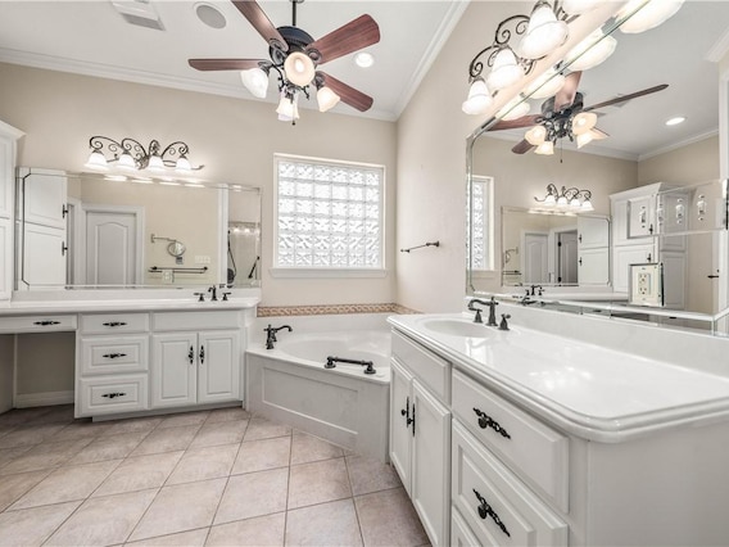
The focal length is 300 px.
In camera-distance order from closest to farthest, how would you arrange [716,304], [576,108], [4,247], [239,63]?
[716,304] → [576,108] → [239,63] → [4,247]

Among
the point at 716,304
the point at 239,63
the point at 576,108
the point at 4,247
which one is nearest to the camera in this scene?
the point at 716,304

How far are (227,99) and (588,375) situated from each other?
11.4 feet

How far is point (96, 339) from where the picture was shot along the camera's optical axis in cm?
227

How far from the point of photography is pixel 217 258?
9.51 feet

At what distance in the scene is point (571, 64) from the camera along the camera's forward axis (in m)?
1.17

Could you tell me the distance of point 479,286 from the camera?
1816 mm

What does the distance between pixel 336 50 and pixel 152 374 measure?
2.51m

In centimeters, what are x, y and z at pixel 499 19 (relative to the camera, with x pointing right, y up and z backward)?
(74, 137, -161)

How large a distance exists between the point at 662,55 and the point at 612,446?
1167mm

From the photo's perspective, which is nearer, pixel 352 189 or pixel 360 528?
pixel 360 528

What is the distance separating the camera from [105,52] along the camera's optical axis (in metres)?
2.54

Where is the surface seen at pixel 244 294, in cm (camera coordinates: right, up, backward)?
(-112, -20, -294)

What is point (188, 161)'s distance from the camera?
2.84 metres

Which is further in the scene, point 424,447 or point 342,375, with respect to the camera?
point 342,375

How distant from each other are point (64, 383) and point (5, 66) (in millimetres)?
2588

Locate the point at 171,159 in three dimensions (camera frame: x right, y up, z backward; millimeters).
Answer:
(-1731, 1026, -2845)

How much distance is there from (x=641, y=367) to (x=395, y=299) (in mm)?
2535

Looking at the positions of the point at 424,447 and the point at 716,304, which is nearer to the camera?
the point at 716,304

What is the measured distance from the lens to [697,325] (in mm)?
798

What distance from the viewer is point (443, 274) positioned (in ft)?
7.43

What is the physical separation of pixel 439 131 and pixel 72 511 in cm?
302

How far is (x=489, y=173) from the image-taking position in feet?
5.61
